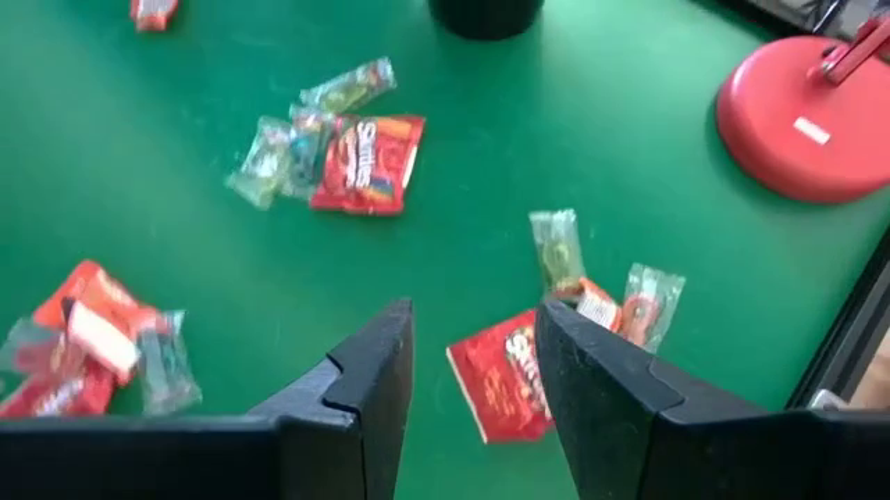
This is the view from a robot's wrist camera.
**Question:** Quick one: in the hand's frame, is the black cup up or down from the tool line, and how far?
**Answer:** Up by 10.2 centimeters

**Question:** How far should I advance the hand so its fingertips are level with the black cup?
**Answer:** 34.1 centimeters

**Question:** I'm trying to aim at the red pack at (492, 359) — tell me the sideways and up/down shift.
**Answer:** Right by 2.4 centimeters / down by 13.1 centimeters

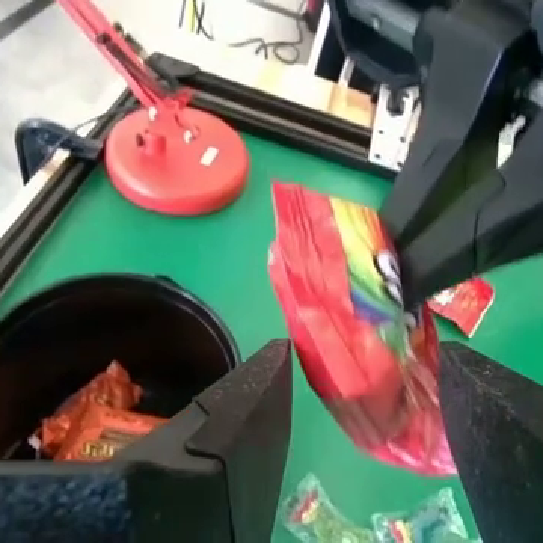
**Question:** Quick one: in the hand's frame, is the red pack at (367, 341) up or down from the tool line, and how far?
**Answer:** Up by 0.7 centimeters

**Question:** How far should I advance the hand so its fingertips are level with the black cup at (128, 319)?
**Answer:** 20.8 centimeters

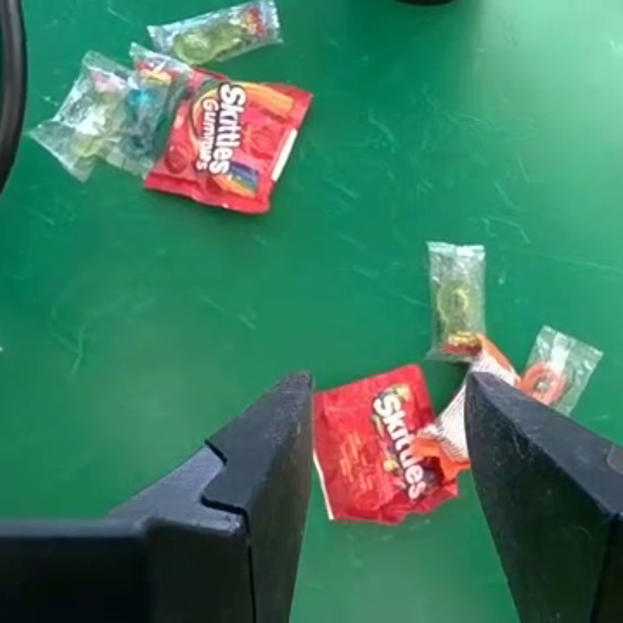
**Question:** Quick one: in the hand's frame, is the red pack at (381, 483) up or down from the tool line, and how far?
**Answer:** Down by 14.3 centimeters

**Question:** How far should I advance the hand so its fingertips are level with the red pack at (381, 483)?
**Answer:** 15.9 centimeters

